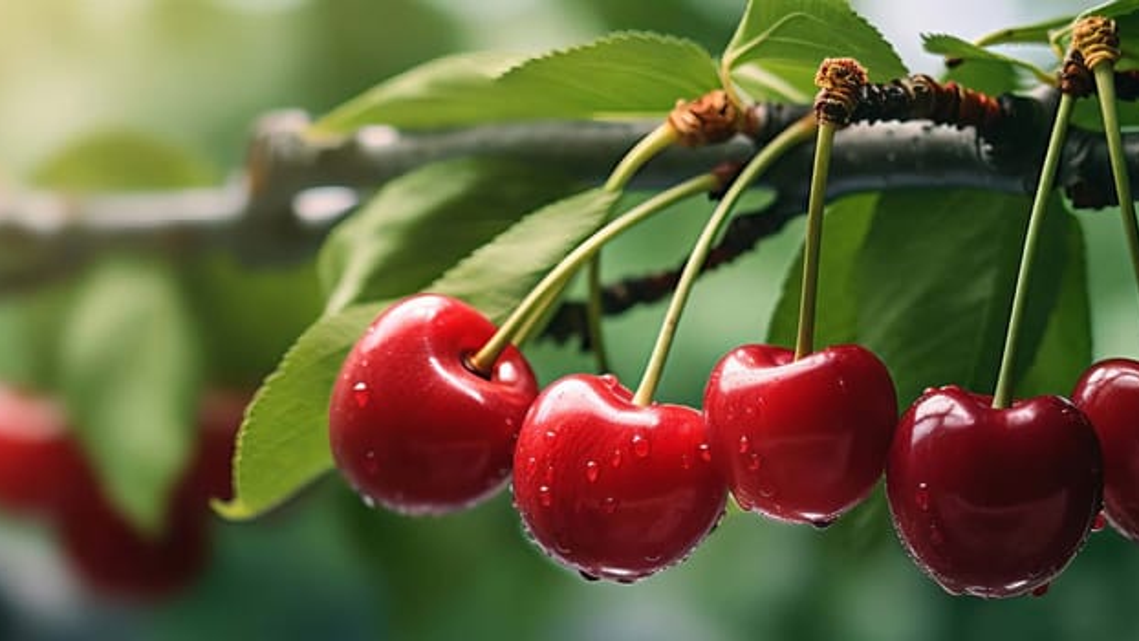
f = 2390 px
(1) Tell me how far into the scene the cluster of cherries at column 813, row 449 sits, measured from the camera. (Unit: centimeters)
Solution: That's 26.3 centimeters.
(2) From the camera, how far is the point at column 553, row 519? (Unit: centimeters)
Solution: The depth is 27.2 centimeters.
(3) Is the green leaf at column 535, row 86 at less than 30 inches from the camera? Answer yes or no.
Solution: yes
